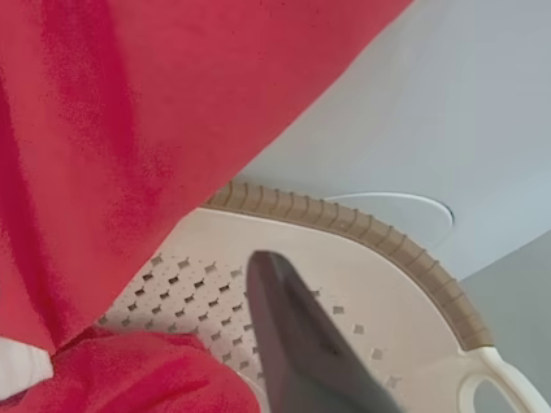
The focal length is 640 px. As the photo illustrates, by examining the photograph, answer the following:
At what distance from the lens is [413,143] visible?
330 millimetres

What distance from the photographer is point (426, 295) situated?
24.8 centimetres

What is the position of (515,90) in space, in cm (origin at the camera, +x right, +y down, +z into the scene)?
(10.3, -5.1, 30.0)

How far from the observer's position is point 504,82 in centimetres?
29.4

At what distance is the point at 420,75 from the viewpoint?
0.928 feet

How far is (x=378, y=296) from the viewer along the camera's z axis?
0.861 ft

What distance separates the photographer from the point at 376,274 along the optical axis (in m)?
0.264

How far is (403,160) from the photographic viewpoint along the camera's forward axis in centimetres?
34.4

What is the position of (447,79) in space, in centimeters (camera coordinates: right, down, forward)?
(7.1, -5.4, 28.7)

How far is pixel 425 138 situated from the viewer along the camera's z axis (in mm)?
327

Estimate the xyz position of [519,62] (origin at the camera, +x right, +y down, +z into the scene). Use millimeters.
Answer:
(99, -59, 285)

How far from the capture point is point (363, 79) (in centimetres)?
27.9
